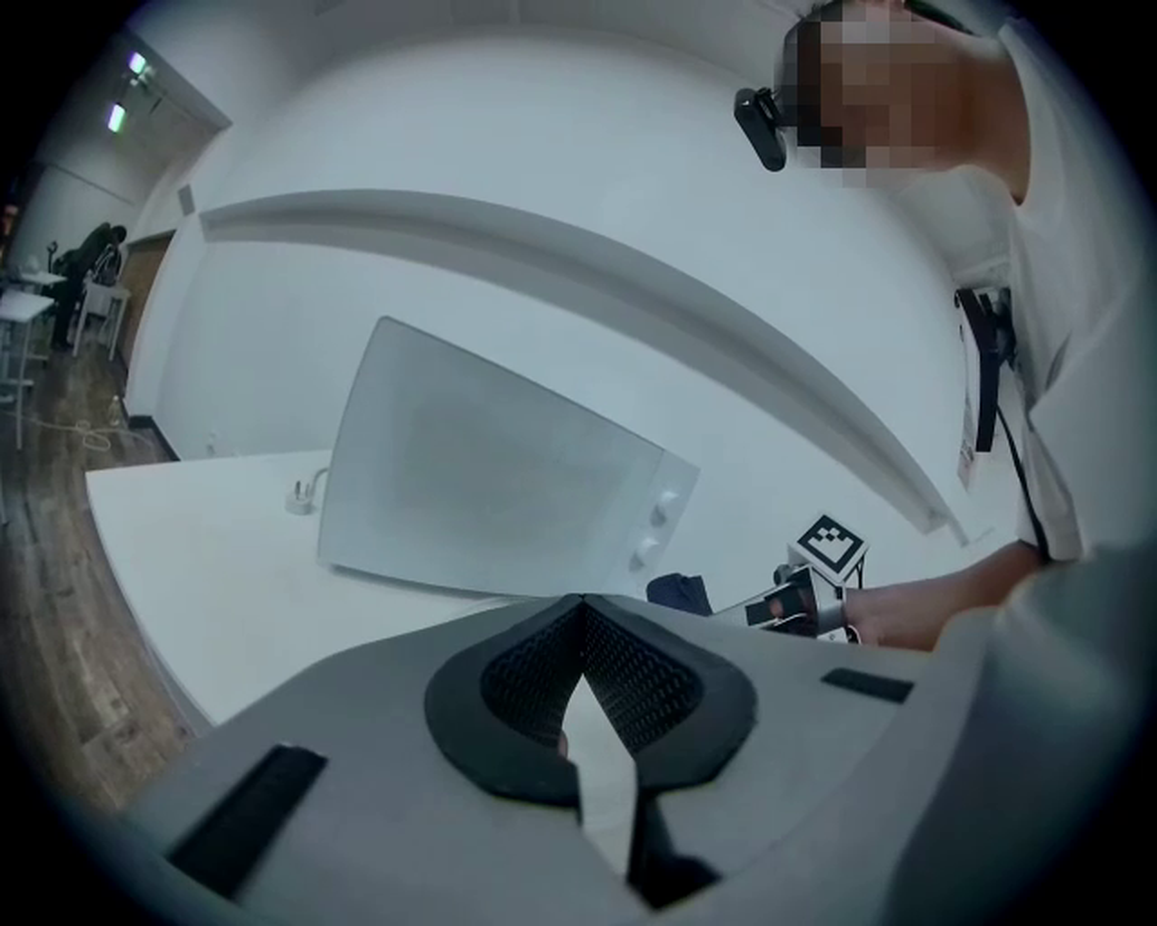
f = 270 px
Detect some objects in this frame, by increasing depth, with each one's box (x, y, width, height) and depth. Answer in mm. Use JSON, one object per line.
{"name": "white rectangular appliance", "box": [320, 318, 378, 277], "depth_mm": 251}
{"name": "dark blue cloth", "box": [647, 573, 65, 44], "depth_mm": 266}

